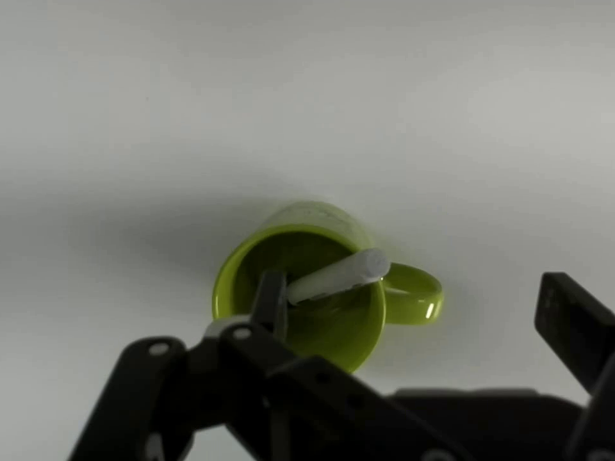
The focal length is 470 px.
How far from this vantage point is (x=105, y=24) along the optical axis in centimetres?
31.0

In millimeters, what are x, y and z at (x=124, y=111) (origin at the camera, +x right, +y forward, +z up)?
(-122, 319, 80)

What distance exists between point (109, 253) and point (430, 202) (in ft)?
0.748

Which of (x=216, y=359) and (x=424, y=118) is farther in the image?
(x=424, y=118)

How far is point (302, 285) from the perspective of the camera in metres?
0.258

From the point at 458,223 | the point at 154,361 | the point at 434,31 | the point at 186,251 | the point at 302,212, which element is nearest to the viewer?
the point at 154,361

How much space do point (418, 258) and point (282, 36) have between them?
0.172 meters

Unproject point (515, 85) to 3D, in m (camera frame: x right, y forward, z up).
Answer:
(0.133, 0.295, 0.093)

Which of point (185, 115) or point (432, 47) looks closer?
point (432, 47)

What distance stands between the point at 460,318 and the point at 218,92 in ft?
0.743

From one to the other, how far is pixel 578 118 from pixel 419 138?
0.102 m

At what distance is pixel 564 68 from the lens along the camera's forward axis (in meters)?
0.291

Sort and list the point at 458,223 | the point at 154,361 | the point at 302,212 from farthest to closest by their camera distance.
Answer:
the point at 458,223 > the point at 302,212 > the point at 154,361

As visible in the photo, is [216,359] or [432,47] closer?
[216,359]

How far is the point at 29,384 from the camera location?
366 mm

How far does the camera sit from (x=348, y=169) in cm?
31.4

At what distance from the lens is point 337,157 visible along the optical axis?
12.32 inches

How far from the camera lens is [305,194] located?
0.320 metres

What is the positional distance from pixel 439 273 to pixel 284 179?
125mm

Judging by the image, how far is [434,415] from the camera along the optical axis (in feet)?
0.292

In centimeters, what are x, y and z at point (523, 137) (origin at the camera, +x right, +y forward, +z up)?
(14.0, 30.1, 6.1)

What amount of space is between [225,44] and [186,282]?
0.537ft

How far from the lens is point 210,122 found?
12.44 inches
